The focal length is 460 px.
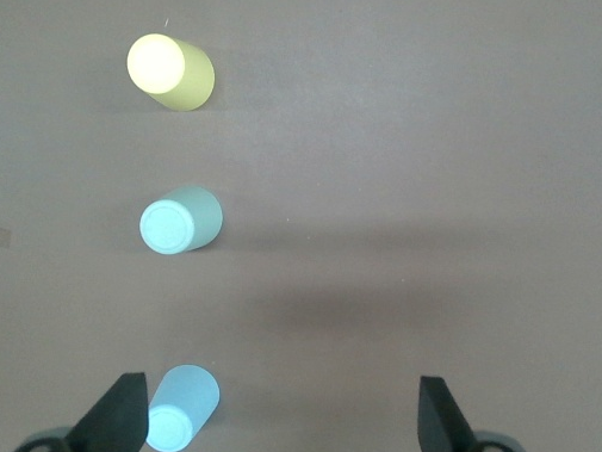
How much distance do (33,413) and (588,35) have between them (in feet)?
2.661

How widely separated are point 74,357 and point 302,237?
1.070ft

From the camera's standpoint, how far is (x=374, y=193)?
1.759 ft

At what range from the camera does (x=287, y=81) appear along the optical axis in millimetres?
523

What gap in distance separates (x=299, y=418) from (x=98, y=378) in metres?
0.260

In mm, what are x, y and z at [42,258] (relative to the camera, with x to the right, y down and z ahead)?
(-315, 39, 573)

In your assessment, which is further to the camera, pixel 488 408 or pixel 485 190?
pixel 488 408

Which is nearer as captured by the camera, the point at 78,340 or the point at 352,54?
the point at 352,54

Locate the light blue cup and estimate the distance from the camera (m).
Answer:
(179,406), 0.506 m

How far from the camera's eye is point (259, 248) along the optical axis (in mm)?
555

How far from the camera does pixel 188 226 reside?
1.535 ft

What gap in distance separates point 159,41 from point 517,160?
1.331ft

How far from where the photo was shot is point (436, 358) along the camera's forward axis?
562mm

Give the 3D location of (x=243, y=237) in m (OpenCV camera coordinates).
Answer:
(-0.068, 0.014, 0.554)

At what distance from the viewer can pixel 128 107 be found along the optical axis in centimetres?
53.9

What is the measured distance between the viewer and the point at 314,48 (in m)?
0.516

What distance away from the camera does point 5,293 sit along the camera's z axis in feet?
1.912
